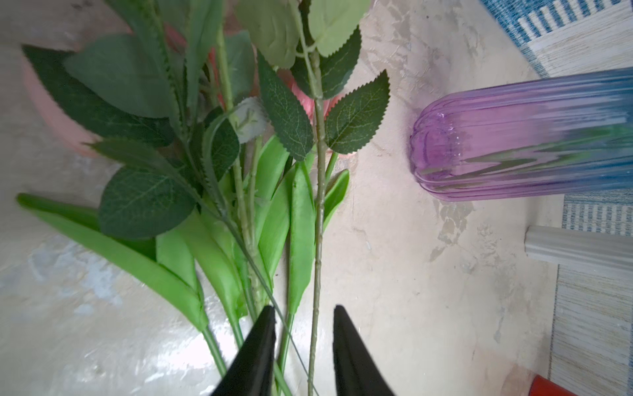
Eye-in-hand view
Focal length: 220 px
From the wrist cam's point of view, where is the stem at pixel (209,339) relative to the gripper's aim, horizontally and vertically? Answer in a sentence. Centering the claw on the stem at pixel (209,339) means moving it 6.1cm to the left and 5.4cm down.
Distance the end effector must still advance to come level with the stem at pixel (209,339)? Answer in a sentence. Along the gripper's pointing direction, the stem at pixel (209,339) lies ahead of the fingertips by 2.4cm.
